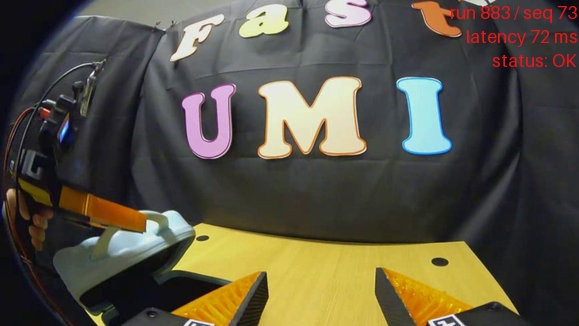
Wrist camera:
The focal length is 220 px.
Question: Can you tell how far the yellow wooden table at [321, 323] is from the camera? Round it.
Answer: 31 centimetres.

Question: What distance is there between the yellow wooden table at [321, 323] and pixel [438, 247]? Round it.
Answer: 52 centimetres.

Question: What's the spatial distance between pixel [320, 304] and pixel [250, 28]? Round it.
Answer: 115 centimetres.

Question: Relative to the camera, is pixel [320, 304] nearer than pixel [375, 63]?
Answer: Yes.

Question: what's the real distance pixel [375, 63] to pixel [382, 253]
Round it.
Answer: 73 centimetres.

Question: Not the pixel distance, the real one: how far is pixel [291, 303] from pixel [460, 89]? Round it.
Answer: 91 centimetres.

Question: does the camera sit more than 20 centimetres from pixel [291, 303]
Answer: Yes.

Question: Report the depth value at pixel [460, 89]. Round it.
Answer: 54 centimetres.

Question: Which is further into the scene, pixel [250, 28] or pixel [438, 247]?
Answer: Pixel [250, 28].

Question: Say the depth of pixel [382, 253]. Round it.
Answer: 58 centimetres.

